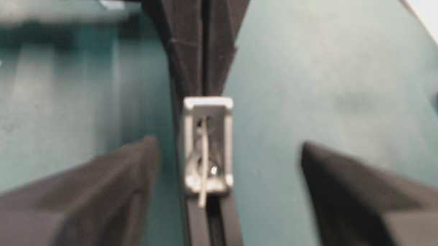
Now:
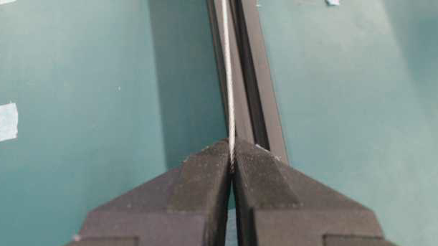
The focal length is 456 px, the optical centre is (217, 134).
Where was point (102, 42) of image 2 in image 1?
out of view
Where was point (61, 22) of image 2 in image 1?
out of view
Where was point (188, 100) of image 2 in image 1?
out of view
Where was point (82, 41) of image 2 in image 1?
out of view
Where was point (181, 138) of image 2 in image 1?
out of view
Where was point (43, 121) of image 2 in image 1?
out of view
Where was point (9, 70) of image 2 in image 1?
out of view
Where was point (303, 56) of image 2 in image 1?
out of view
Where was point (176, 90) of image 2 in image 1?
out of view
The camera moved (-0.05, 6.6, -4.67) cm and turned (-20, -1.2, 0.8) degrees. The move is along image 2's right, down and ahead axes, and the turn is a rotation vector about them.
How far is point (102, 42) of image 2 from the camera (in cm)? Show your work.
Match in image 1: out of view, so can't triangulate
Depth ≈ 23.3 cm
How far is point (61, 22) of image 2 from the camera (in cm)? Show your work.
Match in image 1: out of view, so can't triangulate
Depth ≈ 23.4 cm
